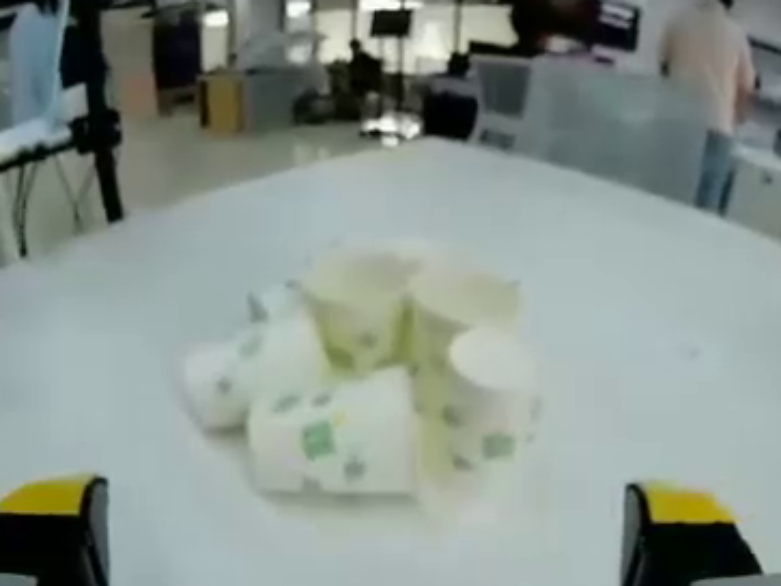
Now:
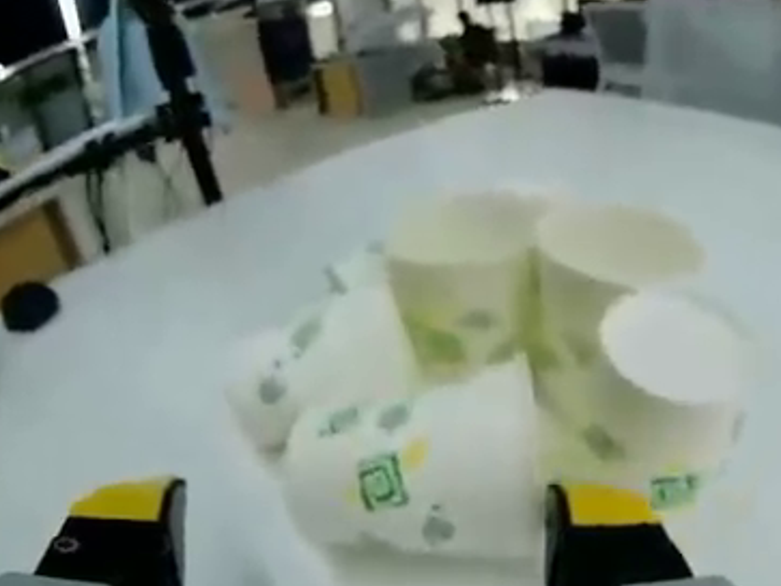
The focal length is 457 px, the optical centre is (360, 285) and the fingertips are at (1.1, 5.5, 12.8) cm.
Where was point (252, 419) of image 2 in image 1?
[207, 406]
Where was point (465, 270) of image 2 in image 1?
[359, 306]
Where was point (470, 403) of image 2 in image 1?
[371, 390]
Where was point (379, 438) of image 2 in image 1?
[315, 411]
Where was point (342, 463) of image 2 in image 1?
[291, 429]
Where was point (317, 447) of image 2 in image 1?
[271, 420]
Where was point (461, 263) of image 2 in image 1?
[356, 302]
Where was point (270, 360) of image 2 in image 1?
[223, 365]
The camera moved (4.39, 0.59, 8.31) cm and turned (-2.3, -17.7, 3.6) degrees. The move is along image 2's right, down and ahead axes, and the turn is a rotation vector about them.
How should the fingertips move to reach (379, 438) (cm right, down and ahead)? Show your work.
Same point in image 1: (315, 411)
Lens distortion: small
Without the rotation = (315, 411) rotated by (2.3, 17.7, -3.6) degrees = (465, 392)
Disparity in x = 465 - 379 = 86 px
Pixels from centre = 465 - 360 = 105 px
Depth = (focal length * move right - pixels from centre * move ahead) / disparity = (457 * 4.39 - 105 * 8.31) / 86 = (2006.23 - 872.55) / 86 = 1133.68 / 86 = 13.2 cm
Right of the camera ~ 0.6 cm
Down from the camera ~ 4.6 cm
From the fingertips = (right, down, depth) - fingertips = (0.6, 4.6, 13.2) - (1.1, 5.5, 12.8) = (-0.5, -0.9, 0.4) cm
Would closing now pinch that exact spot? maybe
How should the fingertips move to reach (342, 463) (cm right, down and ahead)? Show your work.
Same point in image 1: (291, 429)
Lens distortion: small
Without the rotation = (291, 429) rotated by (2.3, 17.7, -3.6) degrees = (442, 409)
Disparity in x = 442 - 342 = 100 px
Pixels from centre = 442 - 360 = 82 px
Depth = (focal length * move right - pixels from centre * move ahead) / disparity = (457 * 4.39 - 82 * 8.31) / 100 = (2006.23 - 681.42) / 100 = 1324.81 / 100 = 13.2 cm
Right of the camera ~ -0.5 cm
Down from the camera ~ 5.5 cm
From the fingertips = (right, down, depth) - fingertips = (-0.5, 5.5, 13.2) - (1.1, 5.5, 12.8) = (-1.6, 0.0, 0.4) cm
Would closing now pinch that exact spot? maybe
